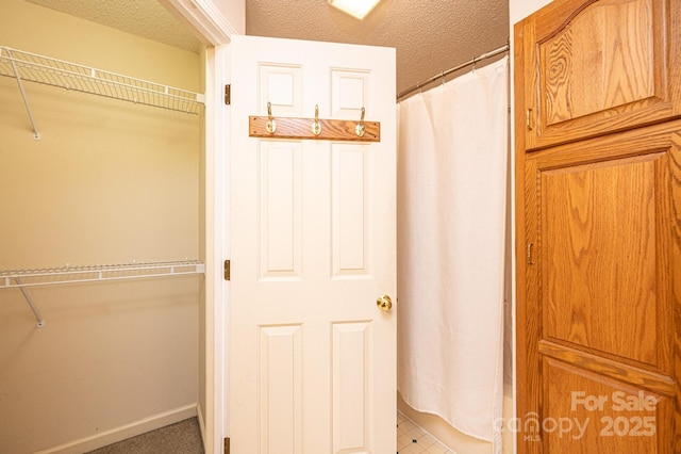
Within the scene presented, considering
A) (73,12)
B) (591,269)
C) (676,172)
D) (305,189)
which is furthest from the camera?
(73,12)

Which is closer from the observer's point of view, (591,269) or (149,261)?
(591,269)

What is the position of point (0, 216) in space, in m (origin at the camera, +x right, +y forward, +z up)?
(-1.69, 1.35, 0.05)

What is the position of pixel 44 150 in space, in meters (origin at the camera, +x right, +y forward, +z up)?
(-1.56, 1.43, 0.40)

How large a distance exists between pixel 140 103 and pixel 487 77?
192 centimetres

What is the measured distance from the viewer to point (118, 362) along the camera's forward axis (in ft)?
5.26

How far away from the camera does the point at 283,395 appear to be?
1.20 metres

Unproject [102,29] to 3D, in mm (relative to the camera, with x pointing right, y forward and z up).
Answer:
(-1366, 1563, 1134)

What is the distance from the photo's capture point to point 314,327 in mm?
1219

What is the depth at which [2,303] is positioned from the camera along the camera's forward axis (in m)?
1.34

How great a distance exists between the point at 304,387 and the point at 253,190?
899mm

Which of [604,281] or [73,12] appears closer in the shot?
[604,281]

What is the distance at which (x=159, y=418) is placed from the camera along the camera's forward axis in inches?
66.3

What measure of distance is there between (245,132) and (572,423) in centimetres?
158

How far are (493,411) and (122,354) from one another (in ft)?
6.63

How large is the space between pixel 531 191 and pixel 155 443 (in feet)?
7.57

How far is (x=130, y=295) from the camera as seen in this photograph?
1.64m

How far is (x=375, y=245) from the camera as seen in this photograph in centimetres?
126

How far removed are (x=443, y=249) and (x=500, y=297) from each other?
0.34 metres

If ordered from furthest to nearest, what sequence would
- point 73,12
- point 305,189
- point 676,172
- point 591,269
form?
point 73,12 > point 305,189 > point 591,269 > point 676,172

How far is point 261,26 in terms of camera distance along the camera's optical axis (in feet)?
4.95

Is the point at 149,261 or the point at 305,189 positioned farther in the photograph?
the point at 149,261

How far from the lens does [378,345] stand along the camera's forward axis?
126cm
